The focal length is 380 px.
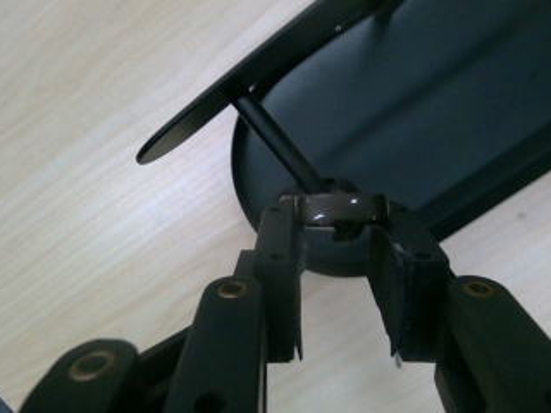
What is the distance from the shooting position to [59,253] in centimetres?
28.2

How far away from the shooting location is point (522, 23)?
23.3 centimetres

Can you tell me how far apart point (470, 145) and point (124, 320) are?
28.2 cm

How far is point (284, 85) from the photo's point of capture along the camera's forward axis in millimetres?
250

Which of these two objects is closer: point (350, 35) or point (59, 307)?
point (350, 35)

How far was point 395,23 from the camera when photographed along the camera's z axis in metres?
0.238

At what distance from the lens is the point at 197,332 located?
6.1 centimetres

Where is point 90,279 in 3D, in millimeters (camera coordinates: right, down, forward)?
(-136, 54, 284)

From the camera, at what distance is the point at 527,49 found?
236mm

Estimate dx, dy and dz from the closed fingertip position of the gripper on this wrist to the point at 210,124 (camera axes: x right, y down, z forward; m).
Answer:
(-0.061, -0.063, 0.146)

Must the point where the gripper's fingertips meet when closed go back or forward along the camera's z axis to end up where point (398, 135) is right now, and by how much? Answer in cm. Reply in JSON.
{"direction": "forward", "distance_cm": 13.8}

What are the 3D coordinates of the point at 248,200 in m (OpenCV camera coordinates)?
(-0.018, -0.004, 0.265)

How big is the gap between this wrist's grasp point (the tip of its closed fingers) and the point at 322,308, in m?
0.179

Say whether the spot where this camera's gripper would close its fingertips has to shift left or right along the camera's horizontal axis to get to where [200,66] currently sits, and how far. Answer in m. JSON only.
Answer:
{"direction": "left", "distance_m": 0.067}

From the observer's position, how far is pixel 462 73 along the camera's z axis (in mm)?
241

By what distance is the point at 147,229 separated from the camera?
27.4 centimetres

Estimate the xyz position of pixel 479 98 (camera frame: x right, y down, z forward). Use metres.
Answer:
(0.138, -0.073, 0.243)

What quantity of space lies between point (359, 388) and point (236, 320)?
10.38 inches

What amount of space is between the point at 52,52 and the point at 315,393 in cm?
30.9

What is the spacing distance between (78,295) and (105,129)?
0.124 meters

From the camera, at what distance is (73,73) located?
0.260 meters

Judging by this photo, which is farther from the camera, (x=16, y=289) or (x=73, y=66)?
(x=16, y=289)

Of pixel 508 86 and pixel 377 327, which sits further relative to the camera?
pixel 377 327

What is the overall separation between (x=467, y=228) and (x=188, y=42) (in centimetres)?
23.2

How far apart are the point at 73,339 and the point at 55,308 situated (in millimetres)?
27
